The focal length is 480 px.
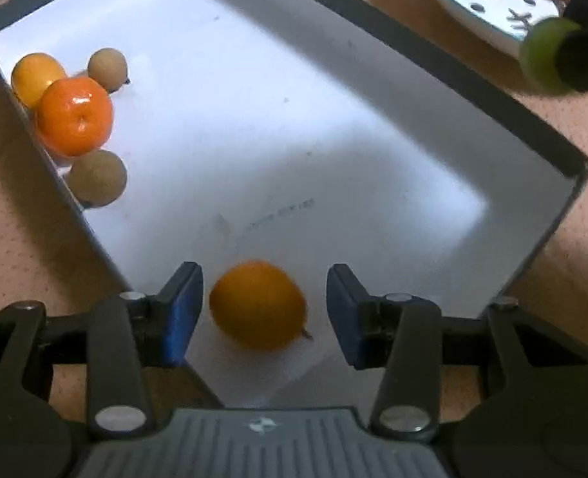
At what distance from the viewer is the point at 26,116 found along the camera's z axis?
0.668 ft

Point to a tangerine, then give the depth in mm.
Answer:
[73, 117], 199 mm

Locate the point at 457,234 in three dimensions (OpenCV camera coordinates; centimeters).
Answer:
(7.3, -0.1, 20.7)

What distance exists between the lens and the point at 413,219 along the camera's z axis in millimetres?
210

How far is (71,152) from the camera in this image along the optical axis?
0.205m

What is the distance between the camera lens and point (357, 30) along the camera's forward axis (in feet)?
0.785

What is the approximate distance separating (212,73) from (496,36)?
0.538ft

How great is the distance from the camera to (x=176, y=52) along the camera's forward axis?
262 mm

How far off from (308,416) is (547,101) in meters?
0.262

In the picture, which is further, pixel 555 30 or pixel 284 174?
pixel 284 174

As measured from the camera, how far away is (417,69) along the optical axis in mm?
226

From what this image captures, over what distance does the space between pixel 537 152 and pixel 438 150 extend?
0.051 meters

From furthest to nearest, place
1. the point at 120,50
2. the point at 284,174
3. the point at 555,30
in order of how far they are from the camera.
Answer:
1. the point at 120,50
2. the point at 284,174
3. the point at 555,30

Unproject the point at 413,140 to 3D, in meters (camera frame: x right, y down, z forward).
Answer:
(0.060, -0.048, 0.232)

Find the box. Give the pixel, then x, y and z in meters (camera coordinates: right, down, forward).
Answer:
(298, 95), at (0.003, -0.076, 0.246)

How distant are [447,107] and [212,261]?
134 millimetres

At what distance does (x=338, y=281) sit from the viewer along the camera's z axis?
0.141m

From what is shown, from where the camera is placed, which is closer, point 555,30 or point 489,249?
point 555,30

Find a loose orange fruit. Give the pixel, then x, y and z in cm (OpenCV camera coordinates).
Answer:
(258, 306), at (-1.1, 2.2, 15.4)

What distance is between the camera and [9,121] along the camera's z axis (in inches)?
9.30
